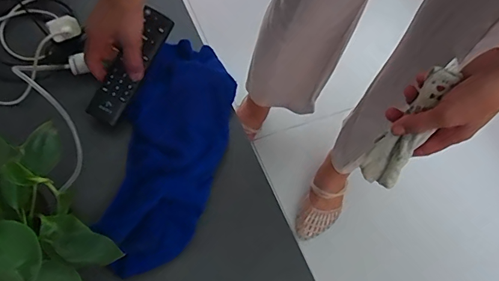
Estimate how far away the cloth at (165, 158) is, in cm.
49.0
